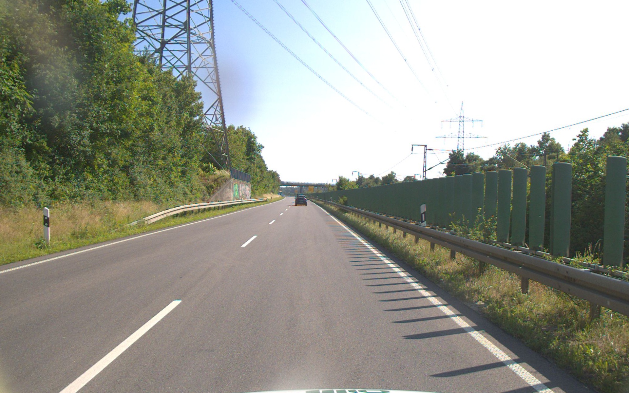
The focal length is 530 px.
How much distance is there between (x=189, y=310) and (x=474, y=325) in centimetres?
366

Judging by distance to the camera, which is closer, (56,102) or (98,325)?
(98,325)

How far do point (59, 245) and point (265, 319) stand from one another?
30.9ft

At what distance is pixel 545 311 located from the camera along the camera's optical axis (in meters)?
6.94

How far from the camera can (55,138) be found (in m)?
21.1

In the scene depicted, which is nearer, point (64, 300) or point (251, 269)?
point (64, 300)

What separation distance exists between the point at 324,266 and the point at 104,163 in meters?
17.9

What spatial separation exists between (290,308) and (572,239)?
152 inches

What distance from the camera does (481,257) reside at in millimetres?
9229

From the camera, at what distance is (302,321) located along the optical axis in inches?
255

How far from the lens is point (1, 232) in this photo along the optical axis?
14.3 meters

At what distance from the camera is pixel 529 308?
717 centimetres

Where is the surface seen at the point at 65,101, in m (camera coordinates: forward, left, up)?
(22.22, 10.69, 3.67)

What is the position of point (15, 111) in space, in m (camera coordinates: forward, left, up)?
(18.77, 10.81, 2.76)

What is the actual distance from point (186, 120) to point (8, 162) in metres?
30.6

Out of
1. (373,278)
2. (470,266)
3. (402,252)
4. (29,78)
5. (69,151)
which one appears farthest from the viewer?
(69,151)

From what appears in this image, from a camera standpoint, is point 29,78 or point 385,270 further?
point 29,78

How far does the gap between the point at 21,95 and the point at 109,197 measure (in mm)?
7441

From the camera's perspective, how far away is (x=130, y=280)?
30.5 ft

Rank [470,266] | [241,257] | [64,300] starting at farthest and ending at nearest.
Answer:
[241,257] > [470,266] > [64,300]

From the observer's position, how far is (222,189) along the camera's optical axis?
49837mm

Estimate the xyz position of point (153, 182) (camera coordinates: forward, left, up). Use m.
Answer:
(34.51, 10.86, 0.66)

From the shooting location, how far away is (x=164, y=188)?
37.2 meters
